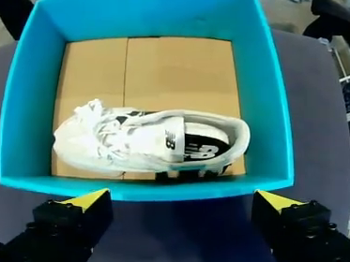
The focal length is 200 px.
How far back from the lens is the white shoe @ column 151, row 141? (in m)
0.228 meters

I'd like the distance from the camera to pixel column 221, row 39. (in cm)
36.6 centimeters

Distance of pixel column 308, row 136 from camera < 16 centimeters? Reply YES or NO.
NO

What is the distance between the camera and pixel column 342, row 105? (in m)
0.366 meters

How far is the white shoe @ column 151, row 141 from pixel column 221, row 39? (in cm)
27.1 centimeters

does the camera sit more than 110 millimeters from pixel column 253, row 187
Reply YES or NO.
YES

